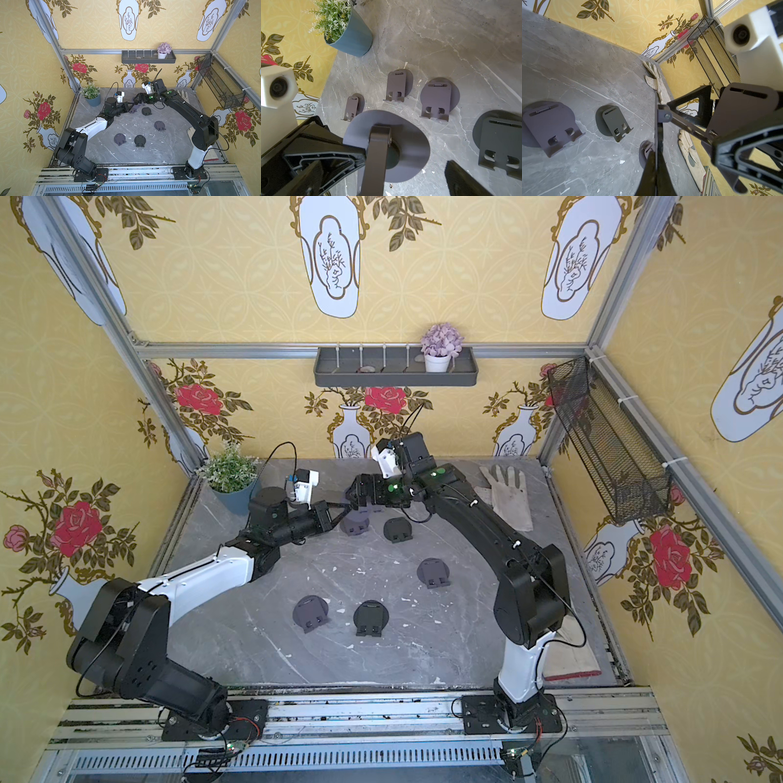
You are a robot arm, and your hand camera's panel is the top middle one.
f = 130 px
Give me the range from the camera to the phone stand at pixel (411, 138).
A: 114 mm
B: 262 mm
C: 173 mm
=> A: 114 mm
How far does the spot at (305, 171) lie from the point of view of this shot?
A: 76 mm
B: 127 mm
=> A: 76 mm
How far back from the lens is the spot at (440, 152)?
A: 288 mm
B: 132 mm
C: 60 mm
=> A: 288 mm
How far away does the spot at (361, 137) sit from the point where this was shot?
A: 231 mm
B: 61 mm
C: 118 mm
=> C: 118 mm
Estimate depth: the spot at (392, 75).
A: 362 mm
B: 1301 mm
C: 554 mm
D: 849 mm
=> A: 362 mm
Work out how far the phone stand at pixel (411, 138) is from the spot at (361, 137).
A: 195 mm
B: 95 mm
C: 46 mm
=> C: 46 mm
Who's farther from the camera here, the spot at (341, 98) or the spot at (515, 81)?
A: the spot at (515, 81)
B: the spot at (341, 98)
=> B: the spot at (341, 98)
